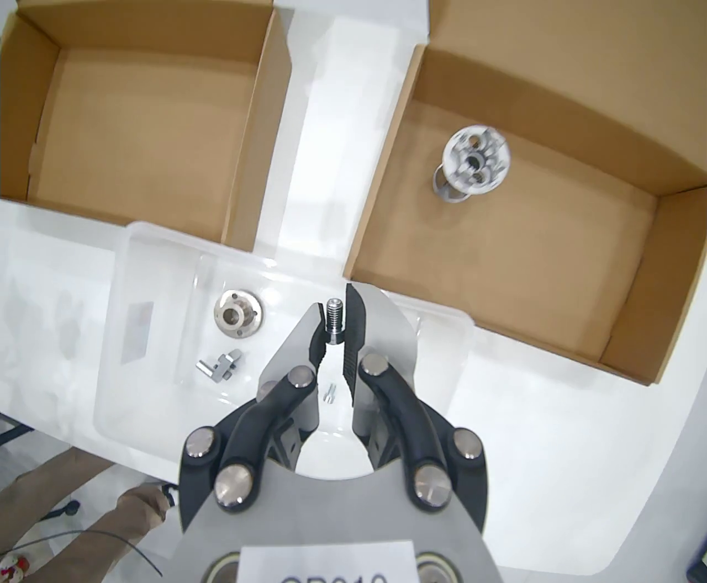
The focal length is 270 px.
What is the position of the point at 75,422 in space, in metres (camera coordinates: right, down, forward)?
(-0.367, 0.181, 0.331)

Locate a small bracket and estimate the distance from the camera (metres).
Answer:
(221, 366), 0.292 metres

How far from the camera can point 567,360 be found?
299 millimetres

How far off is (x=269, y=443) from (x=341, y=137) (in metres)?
0.308

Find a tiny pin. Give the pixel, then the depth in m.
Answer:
(330, 390), 0.317 m

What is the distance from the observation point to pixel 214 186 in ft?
0.989

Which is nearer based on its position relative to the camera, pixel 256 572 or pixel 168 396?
pixel 256 572

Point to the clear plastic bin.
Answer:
(114,330)

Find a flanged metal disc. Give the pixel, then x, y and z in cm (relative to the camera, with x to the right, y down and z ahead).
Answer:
(237, 314), at (-12.5, 3.1, 29.9)

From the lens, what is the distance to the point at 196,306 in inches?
12.23

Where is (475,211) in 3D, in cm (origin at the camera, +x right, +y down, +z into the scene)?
(13.9, -8.3, 28.4)

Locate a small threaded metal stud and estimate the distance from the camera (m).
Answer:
[334, 321], 0.119 m

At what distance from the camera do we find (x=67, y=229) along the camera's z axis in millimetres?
310

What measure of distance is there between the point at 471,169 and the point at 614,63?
15.0 centimetres

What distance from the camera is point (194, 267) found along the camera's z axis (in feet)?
0.990

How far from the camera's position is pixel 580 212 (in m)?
0.282

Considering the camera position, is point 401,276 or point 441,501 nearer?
point 441,501

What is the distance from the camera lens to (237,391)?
0.320 m

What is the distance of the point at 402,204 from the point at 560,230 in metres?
0.180

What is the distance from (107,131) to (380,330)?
419mm

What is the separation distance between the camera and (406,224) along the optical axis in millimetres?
287
